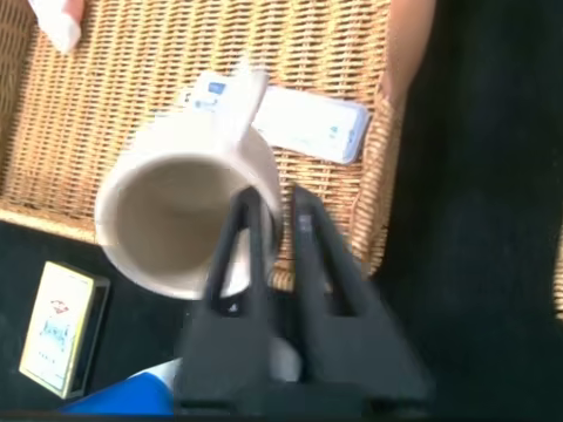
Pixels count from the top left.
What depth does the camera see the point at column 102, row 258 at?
0.317 m
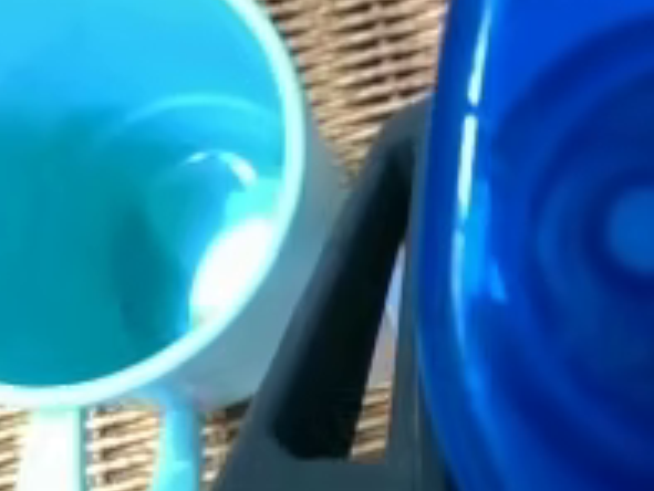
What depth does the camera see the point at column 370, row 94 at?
0.283 m
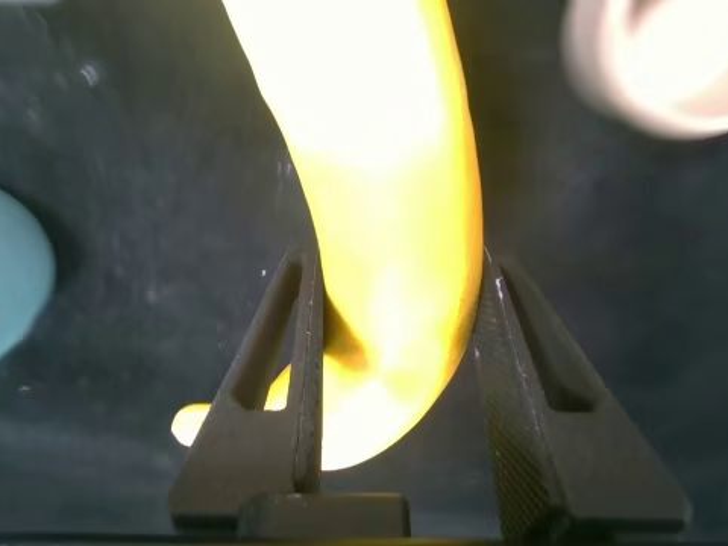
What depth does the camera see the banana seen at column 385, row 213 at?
0.094 m
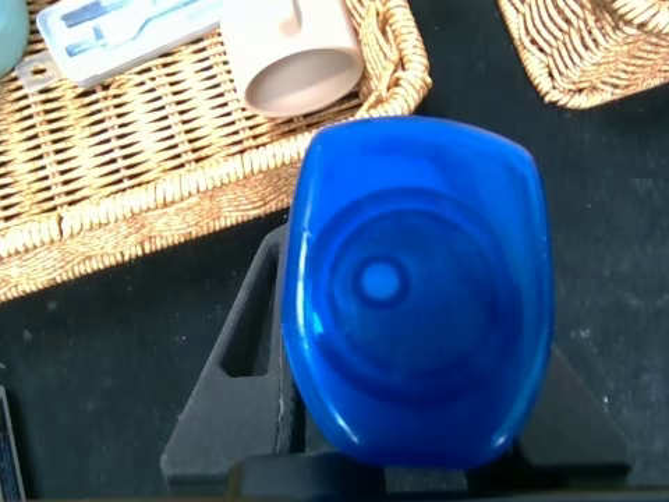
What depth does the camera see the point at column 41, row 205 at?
0.204 m
